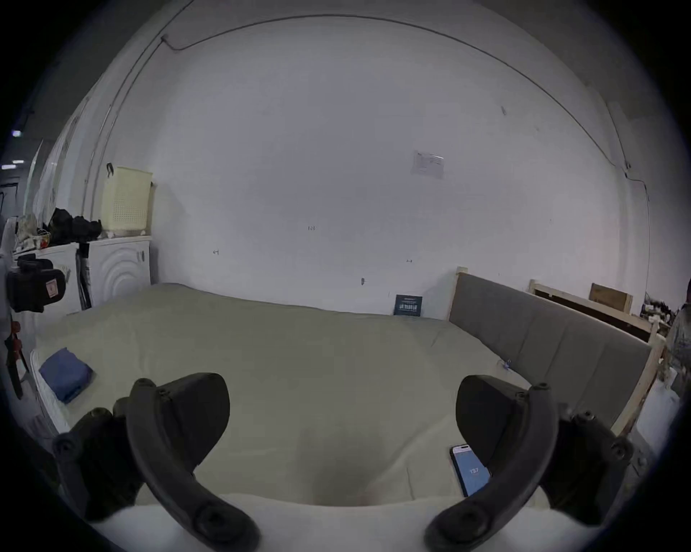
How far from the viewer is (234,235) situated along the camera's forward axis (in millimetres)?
1162

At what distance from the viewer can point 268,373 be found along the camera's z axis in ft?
1.738

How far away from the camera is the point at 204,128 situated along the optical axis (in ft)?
3.305

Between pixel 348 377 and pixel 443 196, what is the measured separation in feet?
3.862

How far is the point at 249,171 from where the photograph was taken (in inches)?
43.13

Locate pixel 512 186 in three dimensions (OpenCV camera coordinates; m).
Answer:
(1.282, -0.692, 1.130)

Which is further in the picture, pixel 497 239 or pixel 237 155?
pixel 497 239

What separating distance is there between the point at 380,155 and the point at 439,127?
52.4cm

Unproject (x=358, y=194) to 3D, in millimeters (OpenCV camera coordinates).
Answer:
(74, -481, 1145)

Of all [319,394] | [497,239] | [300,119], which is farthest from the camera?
[497,239]

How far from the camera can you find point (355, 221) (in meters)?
1.171

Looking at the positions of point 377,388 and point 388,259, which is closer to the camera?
point 377,388

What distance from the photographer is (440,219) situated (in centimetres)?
117.7

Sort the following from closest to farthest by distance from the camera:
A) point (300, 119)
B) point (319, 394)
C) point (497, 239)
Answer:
point (319, 394), point (300, 119), point (497, 239)

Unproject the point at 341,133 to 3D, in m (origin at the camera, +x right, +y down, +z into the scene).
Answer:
(-0.027, -0.891, 1.071)

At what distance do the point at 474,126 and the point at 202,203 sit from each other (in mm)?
2043

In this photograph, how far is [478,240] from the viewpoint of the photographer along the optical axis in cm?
119.8

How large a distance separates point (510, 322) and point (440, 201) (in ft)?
2.765

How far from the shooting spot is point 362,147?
1092mm

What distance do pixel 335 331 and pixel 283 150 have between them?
1.100 metres

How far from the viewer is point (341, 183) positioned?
1.130 m

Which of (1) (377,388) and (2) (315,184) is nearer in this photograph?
(1) (377,388)

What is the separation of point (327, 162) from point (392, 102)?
655 millimetres
